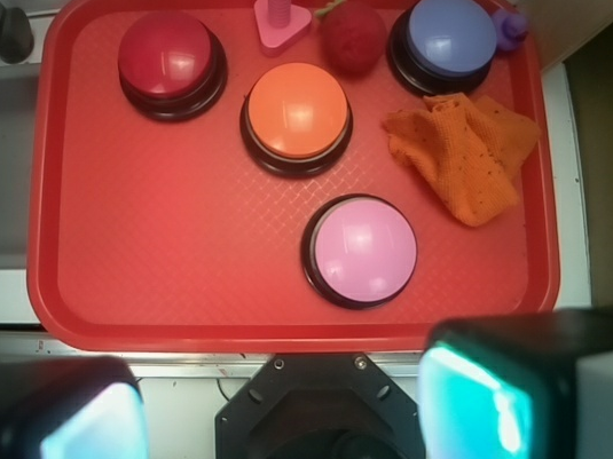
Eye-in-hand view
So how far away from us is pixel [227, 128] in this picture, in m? Approx. 0.306 meters.
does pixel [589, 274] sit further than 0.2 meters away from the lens Yes.
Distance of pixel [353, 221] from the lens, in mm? Approx. 269 millimeters.
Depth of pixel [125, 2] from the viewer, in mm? Approx. 315 millimeters.
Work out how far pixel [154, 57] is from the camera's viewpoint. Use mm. Approx. 276 millimeters.
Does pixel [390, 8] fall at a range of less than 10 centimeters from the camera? No.
